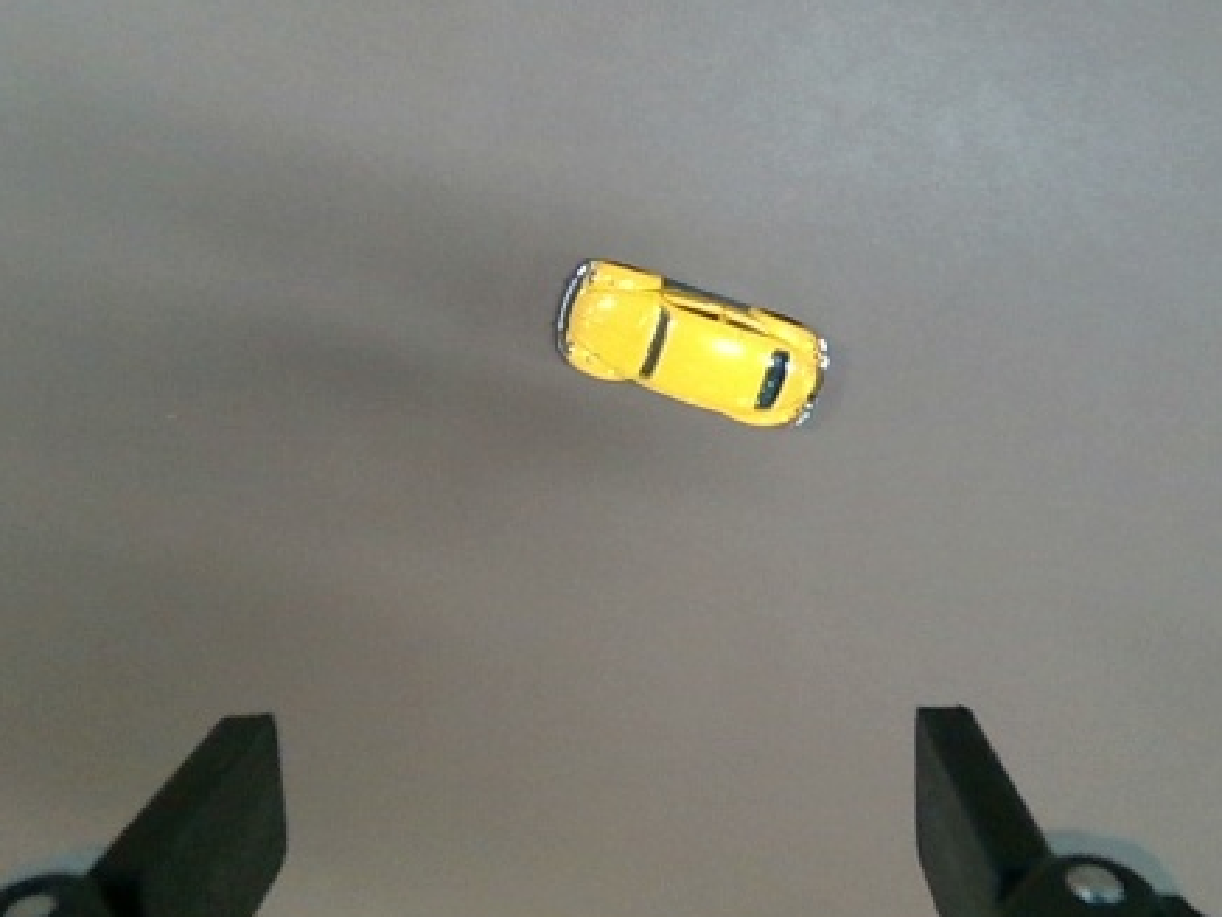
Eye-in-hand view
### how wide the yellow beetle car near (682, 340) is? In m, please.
0.045

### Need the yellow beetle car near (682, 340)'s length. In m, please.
0.110

